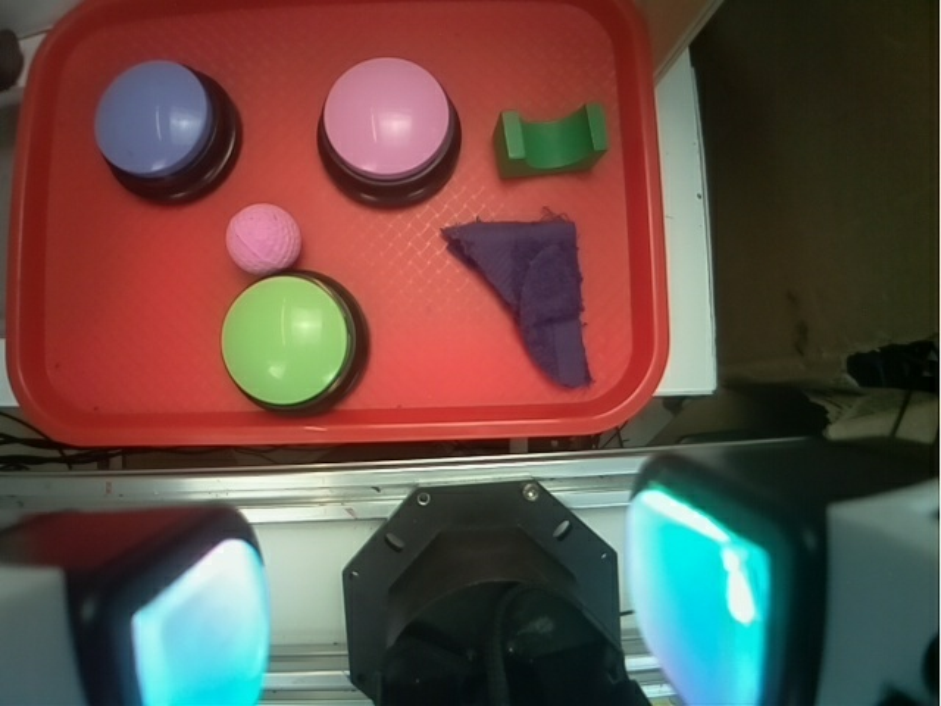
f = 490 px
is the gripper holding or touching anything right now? No, the gripper is open with nothing between its fingers.
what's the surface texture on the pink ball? small dimples all over
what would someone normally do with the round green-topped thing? press it as a button
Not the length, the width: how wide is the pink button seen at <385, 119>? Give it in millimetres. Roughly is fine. Around 71 millimeters, I'd say.
